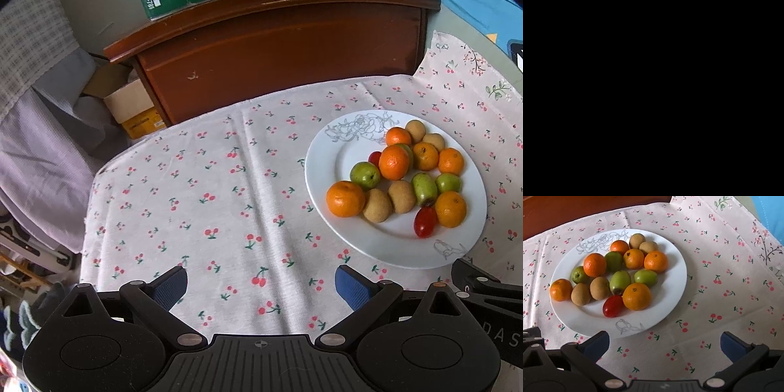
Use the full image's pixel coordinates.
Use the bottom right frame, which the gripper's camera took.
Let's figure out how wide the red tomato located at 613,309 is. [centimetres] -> Around 2.7 cm
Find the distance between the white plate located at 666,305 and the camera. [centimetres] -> Around 20.7 cm
